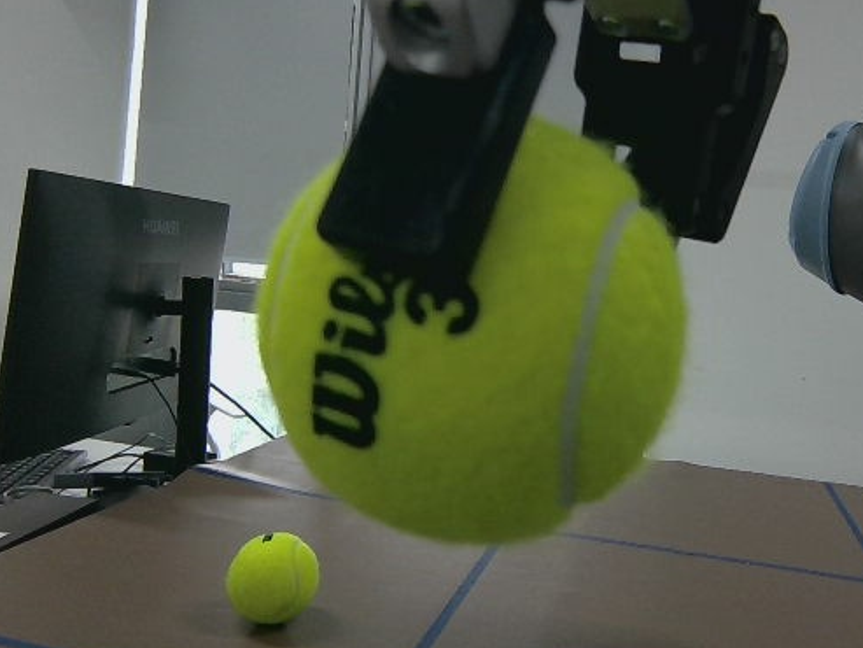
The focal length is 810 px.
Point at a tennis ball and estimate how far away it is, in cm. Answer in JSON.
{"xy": [477, 407], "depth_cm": 10.6}
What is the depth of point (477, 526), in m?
0.116
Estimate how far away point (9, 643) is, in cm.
56.4
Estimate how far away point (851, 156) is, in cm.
42.4
